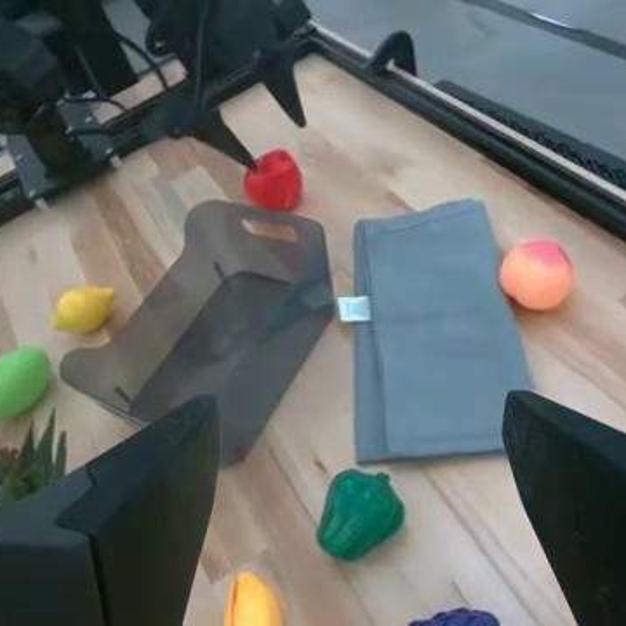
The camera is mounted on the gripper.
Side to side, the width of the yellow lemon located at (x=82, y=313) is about 48 millimetres.
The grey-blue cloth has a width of 120 millimetres.
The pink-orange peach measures 53 millimetres across.
